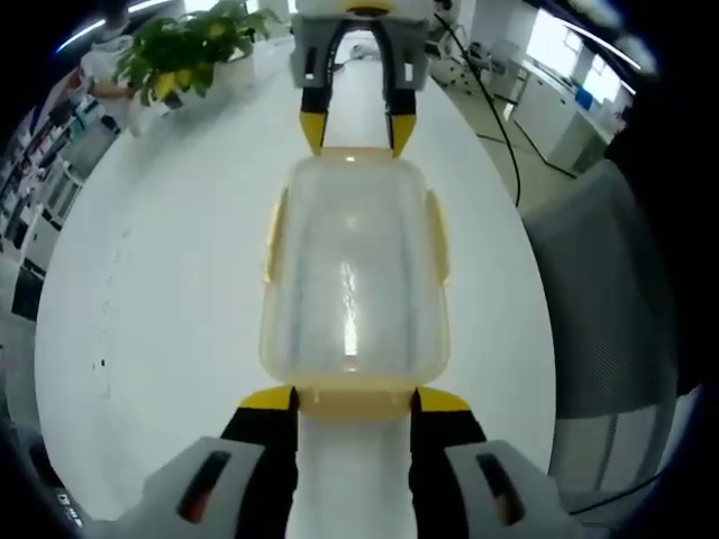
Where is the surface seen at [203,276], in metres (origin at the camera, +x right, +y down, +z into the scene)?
(-0.168, -0.001, 0.223)

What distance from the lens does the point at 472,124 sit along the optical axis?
1791 millimetres

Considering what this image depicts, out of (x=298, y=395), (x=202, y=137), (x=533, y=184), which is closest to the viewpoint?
(x=298, y=395)

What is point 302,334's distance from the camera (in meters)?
0.17

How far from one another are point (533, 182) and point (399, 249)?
86.63 inches

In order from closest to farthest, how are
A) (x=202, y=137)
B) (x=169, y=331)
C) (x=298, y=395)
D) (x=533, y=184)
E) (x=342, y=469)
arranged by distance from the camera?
(x=298, y=395), (x=342, y=469), (x=169, y=331), (x=202, y=137), (x=533, y=184)

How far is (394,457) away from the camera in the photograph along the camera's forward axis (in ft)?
0.53

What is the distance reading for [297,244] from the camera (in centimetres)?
19.7

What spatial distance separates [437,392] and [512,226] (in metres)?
0.27

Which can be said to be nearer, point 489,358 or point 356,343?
point 356,343

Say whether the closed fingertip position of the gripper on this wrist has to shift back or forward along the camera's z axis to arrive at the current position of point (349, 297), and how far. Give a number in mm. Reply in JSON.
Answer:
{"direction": "forward", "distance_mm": 59}

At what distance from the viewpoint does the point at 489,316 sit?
0.21 m

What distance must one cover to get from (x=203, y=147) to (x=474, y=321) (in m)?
0.49

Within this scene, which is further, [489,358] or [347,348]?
[489,358]

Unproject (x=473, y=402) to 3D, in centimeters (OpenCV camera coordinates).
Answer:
(11.0, 11.8, 18.2)

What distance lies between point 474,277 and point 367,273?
0.12 metres

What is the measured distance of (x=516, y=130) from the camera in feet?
6.23

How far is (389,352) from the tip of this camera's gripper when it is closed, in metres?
0.05

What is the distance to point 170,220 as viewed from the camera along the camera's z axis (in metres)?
0.25

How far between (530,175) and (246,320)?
2386 mm

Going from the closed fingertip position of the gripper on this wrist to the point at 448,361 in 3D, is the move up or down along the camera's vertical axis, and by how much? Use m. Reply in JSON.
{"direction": "down", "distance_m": 0.026}

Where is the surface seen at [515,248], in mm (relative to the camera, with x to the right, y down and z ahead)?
(198, -36, 248)

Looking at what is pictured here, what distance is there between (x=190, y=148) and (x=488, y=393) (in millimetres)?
588

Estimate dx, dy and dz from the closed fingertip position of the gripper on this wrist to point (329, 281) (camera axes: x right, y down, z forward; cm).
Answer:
(-1.9, -4.8, 6.3)

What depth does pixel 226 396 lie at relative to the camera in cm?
17.8

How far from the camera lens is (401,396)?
0.10 metres
